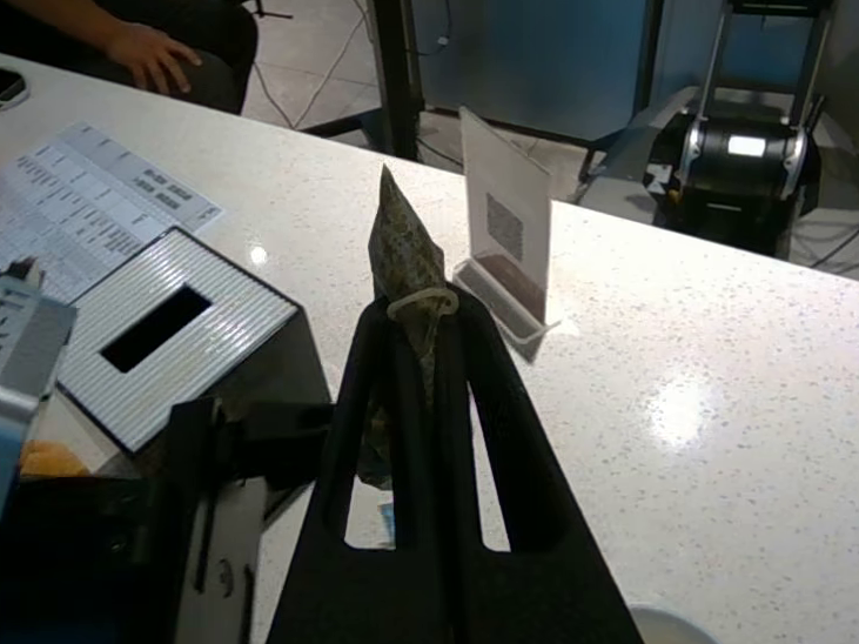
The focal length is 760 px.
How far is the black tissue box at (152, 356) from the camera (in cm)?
44.4
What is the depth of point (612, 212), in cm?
152.2
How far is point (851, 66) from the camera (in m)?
1.532
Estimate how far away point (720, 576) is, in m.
0.465
